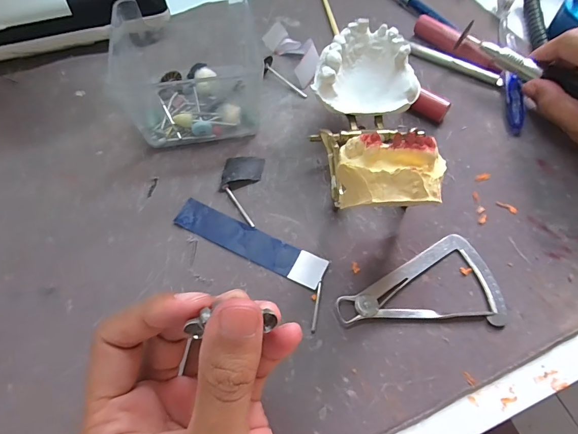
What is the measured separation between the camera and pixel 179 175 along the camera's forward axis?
0.888ft

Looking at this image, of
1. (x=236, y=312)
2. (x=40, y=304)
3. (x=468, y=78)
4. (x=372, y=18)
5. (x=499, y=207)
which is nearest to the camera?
(x=236, y=312)

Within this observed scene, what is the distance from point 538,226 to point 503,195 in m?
0.03

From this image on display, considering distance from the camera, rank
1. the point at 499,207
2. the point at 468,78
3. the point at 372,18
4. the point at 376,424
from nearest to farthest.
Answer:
the point at 376,424
the point at 499,207
the point at 468,78
the point at 372,18

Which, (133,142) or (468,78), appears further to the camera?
(468,78)

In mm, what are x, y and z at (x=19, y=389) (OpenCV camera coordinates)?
(-142, 91, 199)

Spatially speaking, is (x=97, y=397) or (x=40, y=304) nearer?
(x=97, y=397)

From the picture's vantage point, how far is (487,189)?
10.49 inches

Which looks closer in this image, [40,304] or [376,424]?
[376,424]

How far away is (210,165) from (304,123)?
0.08 metres

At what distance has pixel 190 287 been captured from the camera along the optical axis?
22.6 cm

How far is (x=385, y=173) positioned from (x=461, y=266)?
0.10 m

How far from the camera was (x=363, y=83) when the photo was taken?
0.27 meters

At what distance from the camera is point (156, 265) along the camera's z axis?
23.5cm

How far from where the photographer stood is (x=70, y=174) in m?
0.27

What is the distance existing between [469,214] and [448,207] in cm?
1.5

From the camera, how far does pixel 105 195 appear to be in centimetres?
26.2

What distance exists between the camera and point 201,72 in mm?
297

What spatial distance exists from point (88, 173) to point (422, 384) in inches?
10.16

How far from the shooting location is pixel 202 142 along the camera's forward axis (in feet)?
0.94

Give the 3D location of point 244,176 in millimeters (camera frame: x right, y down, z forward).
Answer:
(-31, -28, 263)

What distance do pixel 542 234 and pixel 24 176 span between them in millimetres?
359

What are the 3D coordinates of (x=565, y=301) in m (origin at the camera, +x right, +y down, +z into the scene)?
(0.166, 0.051, 0.223)
